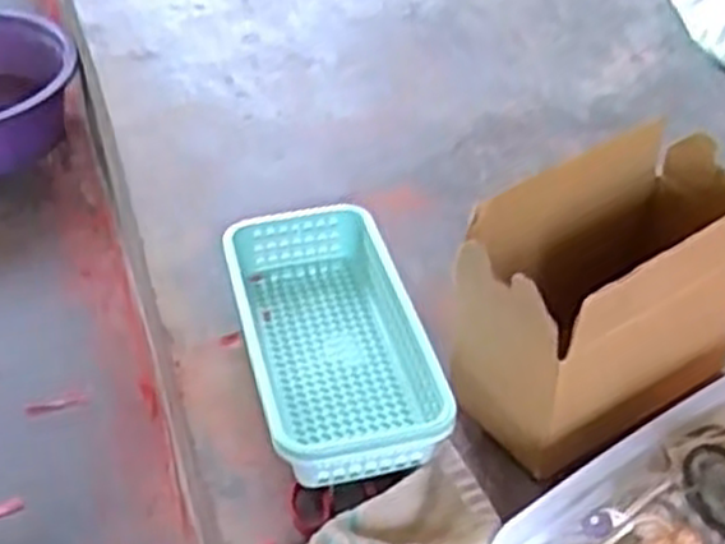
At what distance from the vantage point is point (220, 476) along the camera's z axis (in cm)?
72.5

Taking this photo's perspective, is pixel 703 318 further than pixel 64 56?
No

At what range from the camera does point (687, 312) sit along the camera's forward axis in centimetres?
70.0

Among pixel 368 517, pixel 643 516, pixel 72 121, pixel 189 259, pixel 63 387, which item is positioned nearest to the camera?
pixel 643 516

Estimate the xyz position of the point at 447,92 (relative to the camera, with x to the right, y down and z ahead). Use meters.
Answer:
(0.090, -0.190, 1.069)

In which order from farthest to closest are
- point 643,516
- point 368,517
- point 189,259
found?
point 189,259 → point 368,517 → point 643,516

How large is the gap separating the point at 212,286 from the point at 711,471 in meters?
0.423

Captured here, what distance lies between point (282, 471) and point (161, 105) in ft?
1.599

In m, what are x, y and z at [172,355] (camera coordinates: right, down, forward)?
(-0.157, 0.069, 0.832)

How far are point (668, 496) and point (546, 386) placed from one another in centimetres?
10.0

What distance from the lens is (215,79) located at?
1.090 metres

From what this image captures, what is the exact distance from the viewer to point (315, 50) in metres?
1.164

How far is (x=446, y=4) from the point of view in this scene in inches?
47.68

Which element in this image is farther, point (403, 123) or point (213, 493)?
point (403, 123)

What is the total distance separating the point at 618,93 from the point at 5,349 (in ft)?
2.311

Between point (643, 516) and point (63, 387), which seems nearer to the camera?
point (643, 516)

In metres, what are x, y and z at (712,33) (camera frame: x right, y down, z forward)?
(0.401, -0.273, 1.154)

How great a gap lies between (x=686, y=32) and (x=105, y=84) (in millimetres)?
669

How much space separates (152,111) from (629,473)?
0.631 meters

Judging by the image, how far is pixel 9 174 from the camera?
49.80 inches

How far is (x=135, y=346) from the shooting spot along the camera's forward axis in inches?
40.53

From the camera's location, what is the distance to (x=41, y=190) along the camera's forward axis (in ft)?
4.243

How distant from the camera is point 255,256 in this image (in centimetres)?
86.4
